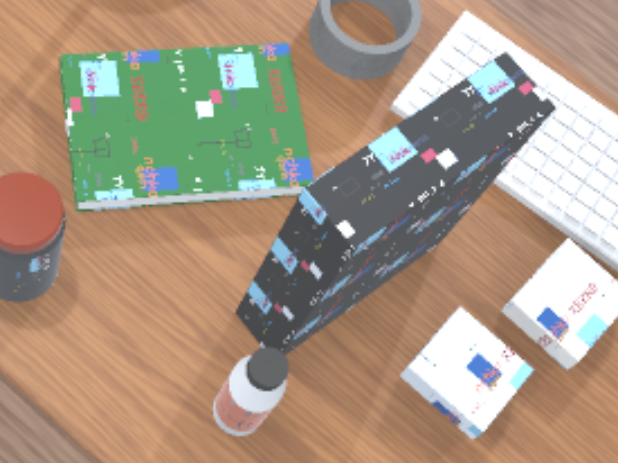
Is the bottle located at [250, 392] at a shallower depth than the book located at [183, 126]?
Yes
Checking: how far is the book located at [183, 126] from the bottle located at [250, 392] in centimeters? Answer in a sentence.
In the real scene, the book located at [183, 126] and the bottle located at [250, 392] are separated by 27.3 cm, point to point.
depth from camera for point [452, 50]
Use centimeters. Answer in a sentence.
The distance between the lens and point [452, 50] is 126.7 cm.
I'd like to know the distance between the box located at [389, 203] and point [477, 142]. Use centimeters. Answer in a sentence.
distance from the box located at [389, 203] to point [477, 142] is roughly 8.2 cm
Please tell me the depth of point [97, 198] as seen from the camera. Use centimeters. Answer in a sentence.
The range from the camera to point [97, 198] is 112.7 cm.
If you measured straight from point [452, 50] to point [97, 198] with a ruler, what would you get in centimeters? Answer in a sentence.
The vector from point [452, 50] to point [97, 198] has a length of 36.7 cm.
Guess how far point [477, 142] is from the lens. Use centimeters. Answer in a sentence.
Point [477, 142] lies at roughly 94.7 cm from the camera.
